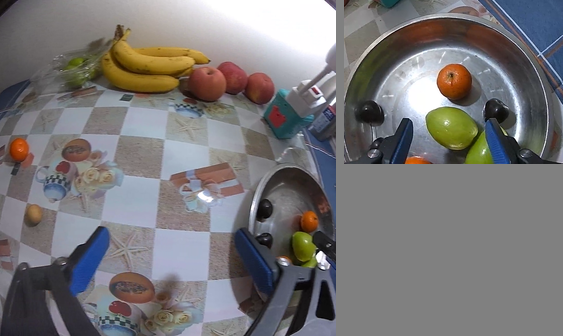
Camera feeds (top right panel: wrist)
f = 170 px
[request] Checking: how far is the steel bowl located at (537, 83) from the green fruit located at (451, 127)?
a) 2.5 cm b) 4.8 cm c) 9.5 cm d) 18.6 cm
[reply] c
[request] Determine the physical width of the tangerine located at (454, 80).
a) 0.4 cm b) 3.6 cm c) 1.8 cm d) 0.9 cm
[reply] b
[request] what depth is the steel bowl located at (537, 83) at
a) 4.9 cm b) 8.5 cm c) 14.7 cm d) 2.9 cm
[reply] c
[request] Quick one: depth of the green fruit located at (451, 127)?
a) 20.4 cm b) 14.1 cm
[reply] b
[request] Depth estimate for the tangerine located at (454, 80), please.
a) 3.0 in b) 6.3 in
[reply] b
